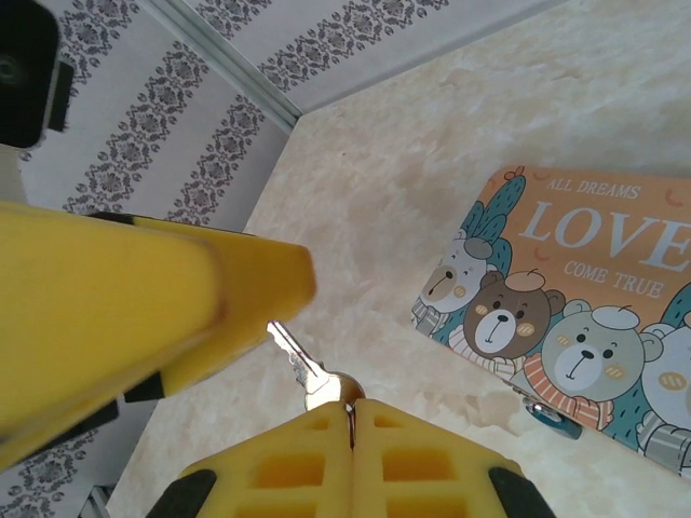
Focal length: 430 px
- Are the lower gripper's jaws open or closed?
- The jaws are closed together, pinching an object between them.
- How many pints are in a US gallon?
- There are 8 pints in a US gallon.
- Are the camera and the spot at pixel (29, 58) separated by more than 30 cm?
- no
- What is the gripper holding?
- A metal key
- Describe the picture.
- A yellow gripper holds a key over a cream marbled surface, near an orange item decorated with cartoon bears, with another yellow device at the left and patterned wallpaper behind.
